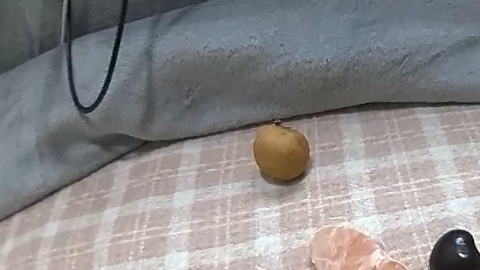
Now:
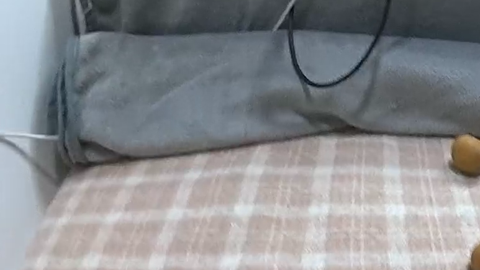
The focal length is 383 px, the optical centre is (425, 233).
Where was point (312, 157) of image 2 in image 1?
[105, 196]
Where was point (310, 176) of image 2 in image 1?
[97, 227]
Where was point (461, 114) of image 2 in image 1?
[277, 90]
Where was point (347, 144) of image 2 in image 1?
[141, 167]
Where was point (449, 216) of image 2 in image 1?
[243, 260]
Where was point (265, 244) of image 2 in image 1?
out of view
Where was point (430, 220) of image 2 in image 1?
out of view
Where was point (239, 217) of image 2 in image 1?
out of view
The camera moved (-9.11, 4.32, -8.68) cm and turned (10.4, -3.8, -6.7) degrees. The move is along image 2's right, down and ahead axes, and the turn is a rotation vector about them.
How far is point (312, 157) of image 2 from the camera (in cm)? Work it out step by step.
Match in image 1: (105, 196)
Lens distortion: too large to triangulate
Estimated depth: about 26.3 cm
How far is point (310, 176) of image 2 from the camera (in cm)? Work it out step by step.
Match in image 1: (97, 227)
Lens distortion: too large to triangulate
Estimated depth: about 25.0 cm
